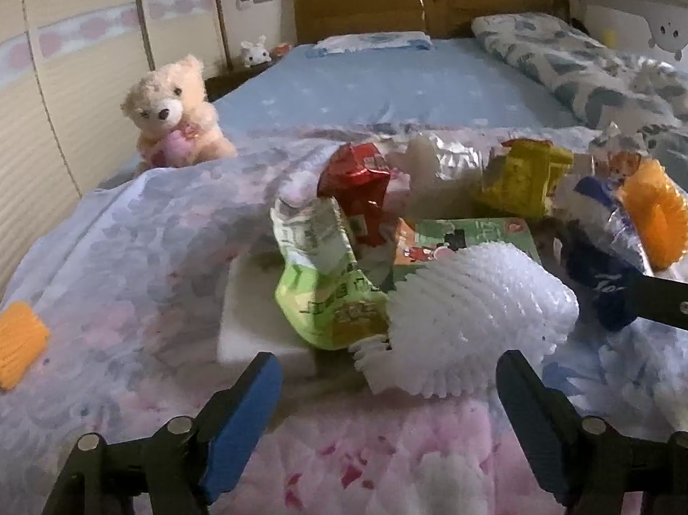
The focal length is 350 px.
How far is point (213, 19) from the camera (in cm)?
176.9
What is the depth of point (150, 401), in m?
0.16
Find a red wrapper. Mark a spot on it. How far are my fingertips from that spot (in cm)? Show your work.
Where the fingertips would meet: pixel (386, 355), depth ≈ 13.1 cm
Red wrapper: pixel (357, 186), depth ≈ 24.2 cm
Ahead = object depth - fingertip depth = 24.2 - 13.1 = 11.1 cm
Right of the fingertips ≈ -2.0 cm
Down from the fingertips ≈ -8.9 cm
Straight-line distance = √(ahead² + right² + down²) = √(11.1² + (-2.0)² + (-8.9)²) = 14.4 cm
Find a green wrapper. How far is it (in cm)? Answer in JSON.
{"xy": [329, 299], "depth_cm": 17.9}
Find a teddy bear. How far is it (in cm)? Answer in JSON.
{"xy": [175, 111], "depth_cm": 40.3}
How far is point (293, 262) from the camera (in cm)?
18.6
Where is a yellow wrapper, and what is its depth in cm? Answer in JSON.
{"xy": [523, 180], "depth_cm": 20.8}
